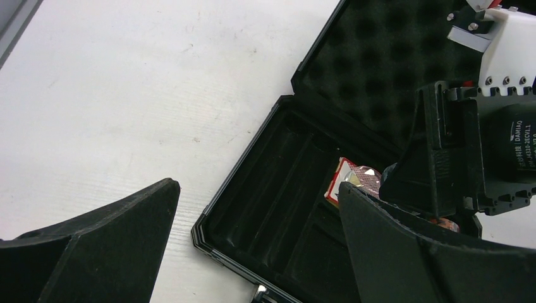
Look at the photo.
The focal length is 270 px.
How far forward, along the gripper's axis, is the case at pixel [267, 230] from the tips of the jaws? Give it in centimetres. 4.9
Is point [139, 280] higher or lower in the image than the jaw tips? lower
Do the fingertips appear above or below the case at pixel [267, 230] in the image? above
